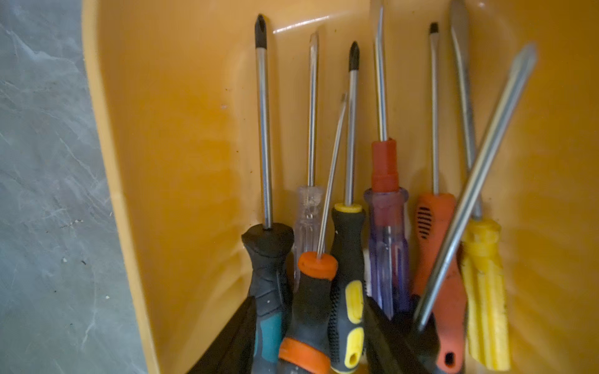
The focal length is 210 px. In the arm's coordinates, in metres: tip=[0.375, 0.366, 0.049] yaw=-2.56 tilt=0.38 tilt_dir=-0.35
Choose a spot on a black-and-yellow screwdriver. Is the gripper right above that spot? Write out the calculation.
Black-and-yellow screwdriver: at (346, 323)
Where the gripper would land: (306, 294)
Error right in the picture: about 0.020 m
Error up in the picture: about -0.015 m
Picture right, in the arm's axes = (cos(yaw), sin(yaw)) = (cos(-2.56), sin(-2.56)) = (-0.836, -0.549)
Picture up, in the arm's axes = (-sin(yaw), cos(yaw)) = (0.549, -0.836)
Move = error right * picture right + error up * picture up = 0.020 * (-0.836, -0.549) + (-0.015) * (0.549, -0.836) = (-0.025, 0.002) m
Target = tip + move = (0.375, 0.366) + (-0.025, 0.002) = (0.350, 0.368) m
Length of the move = sqrt((-0.025)^2 + 0.002^2) = 0.025 m
Lined up (within 0.02 m)? 0.025 >= 0.02, so no
